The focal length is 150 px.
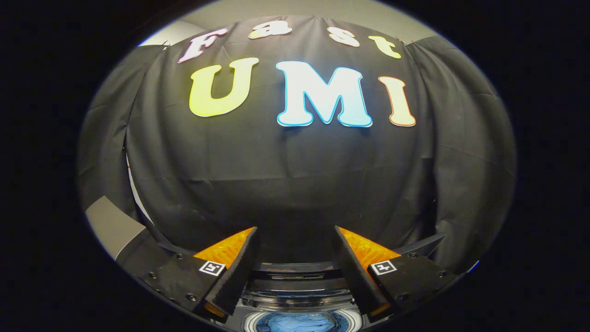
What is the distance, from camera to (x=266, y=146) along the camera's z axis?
0.50 metres

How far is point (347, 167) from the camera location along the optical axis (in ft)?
1.71

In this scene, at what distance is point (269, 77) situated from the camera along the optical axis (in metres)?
0.46

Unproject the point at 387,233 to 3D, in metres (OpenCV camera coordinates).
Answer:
(0.481, 0.377, 0.647)

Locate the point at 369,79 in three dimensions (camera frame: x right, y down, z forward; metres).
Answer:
(0.298, -0.448, 0.464)

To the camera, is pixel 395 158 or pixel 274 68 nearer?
pixel 274 68

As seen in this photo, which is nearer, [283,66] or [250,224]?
[283,66]

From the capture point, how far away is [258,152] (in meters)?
0.50

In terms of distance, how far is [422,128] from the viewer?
1.704 feet

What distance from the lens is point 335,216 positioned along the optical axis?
0.56 metres

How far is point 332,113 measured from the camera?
47.0 cm

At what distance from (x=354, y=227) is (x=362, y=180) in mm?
243

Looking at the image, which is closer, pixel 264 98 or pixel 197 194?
pixel 264 98

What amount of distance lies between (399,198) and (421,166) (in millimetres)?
216

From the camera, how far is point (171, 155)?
488 mm

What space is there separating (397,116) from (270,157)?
1.833ft

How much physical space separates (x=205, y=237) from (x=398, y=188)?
95.3 cm

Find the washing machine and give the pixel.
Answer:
[295, 295]
